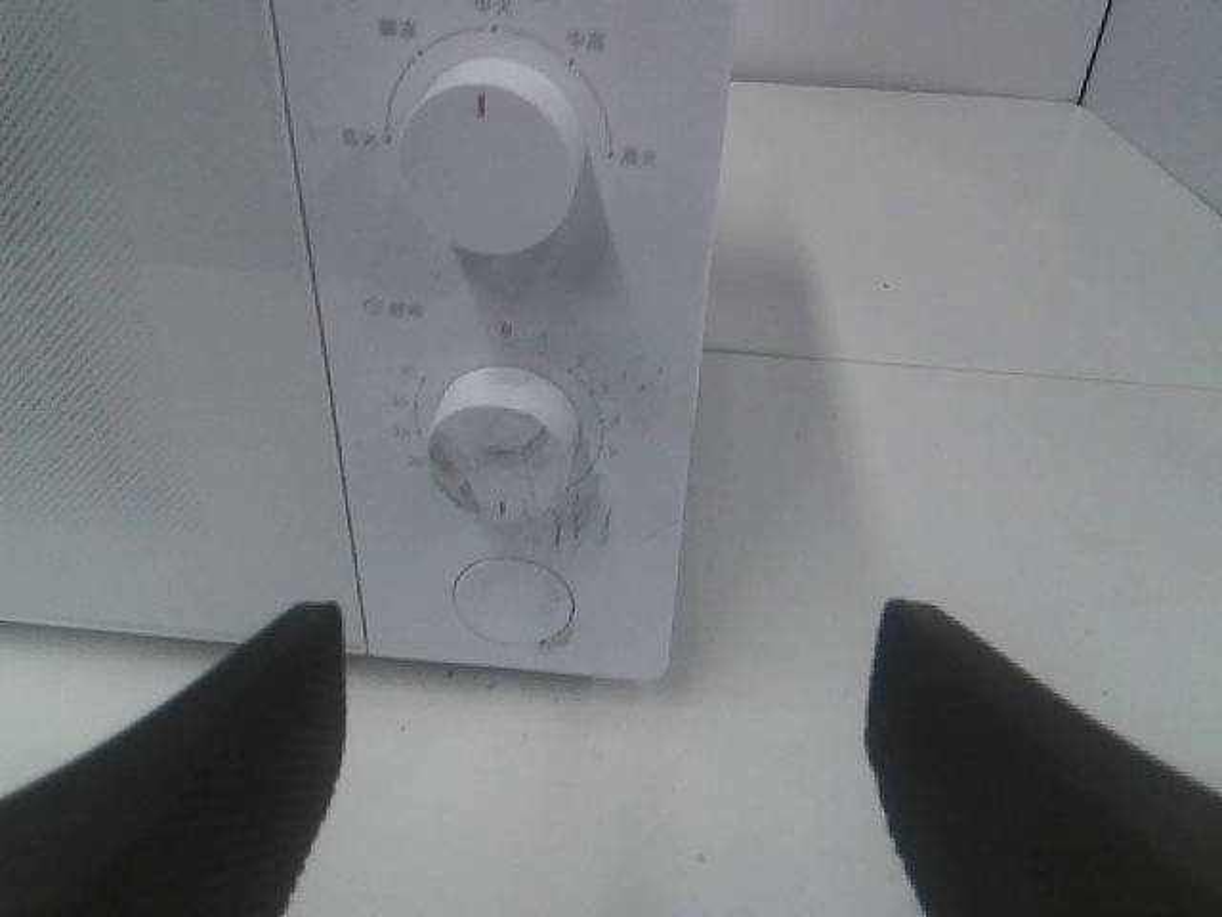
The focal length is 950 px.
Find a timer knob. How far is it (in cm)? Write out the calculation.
Position in the image: (503, 430)
Edge pixels: (479, 515), (527, 372)
Apparent span = √((527 − 479)² + (515 − 372)²) = 151 px
Physical span ≈ 3.8 cm
Distance = focal length × physical span / apparent span = 950 × 3.8 / 151 = 23.9 cm
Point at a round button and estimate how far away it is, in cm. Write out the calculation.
Position in the image: (493, 144)
Edge pixels: (461, 247), (522, 66)
Apparent span = √((522 − 461)² + (247 − 66)²) = 191 px
Physical span ≈ 3.8 cm
Distance = focal length × physical span / apparent span = 950 × 3.8 / 191 = 18.9 cm
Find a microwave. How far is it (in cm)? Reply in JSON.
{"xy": [354, 266], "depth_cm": 22.5}
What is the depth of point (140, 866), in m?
0.068
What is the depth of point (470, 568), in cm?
27.4
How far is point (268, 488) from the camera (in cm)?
26.4
